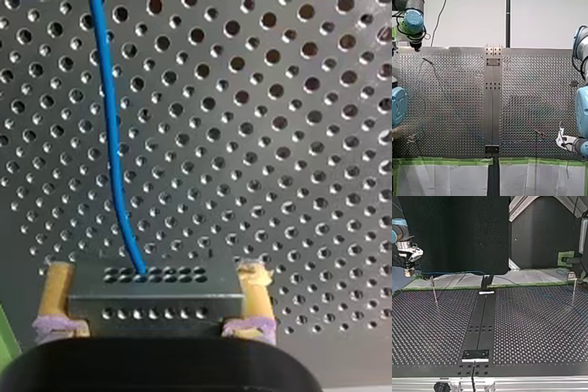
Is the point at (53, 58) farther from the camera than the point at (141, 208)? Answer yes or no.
No.
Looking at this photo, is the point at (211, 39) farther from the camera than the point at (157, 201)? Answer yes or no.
No.
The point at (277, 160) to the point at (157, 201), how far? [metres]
About 0.08 m.
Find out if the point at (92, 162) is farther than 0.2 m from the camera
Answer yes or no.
Yes.
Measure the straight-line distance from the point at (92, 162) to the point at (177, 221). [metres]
About 0.07 m.
